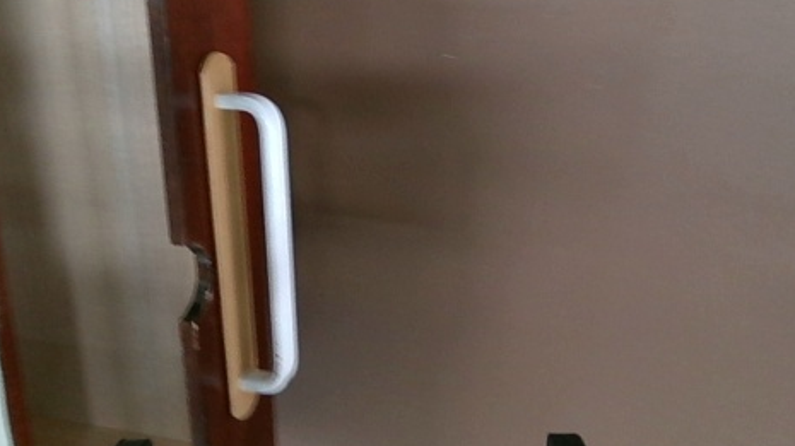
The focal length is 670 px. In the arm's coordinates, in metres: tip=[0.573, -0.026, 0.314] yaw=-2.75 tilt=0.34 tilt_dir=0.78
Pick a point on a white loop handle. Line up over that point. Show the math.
White loop handle: pixel (281, 245)
Spot straight below the gripper: (514, 153)
Gap right in the image ~ -0.109 m
Gap up in the image ~ -0.030 m
Image right, in the arm's axes = (cos(yaw), sin(yaw)) = (cos(-2.75), sin(-2.75)) = (-0.924, -0.382)
Image up, in the arm's axes = (-sin(yaw), cos(yaw)) = (0.382, -0.924)
Move = gap right * image right + gap up * image up = -0.109 * (-0.924, -0.382) + (-0.030) * (0.382, -0.924) = (0.089, 0.069) m
Goal = tip + move = (0.573, -0.026) + (0.089, 0.069) = (0.662, 0.043) m
Distance to move = sqrt(0.089**2 + 0.069**2) = 0.113 m
Lined up before moving (within 0.02 m)? 0.113 >= 0.02, so no
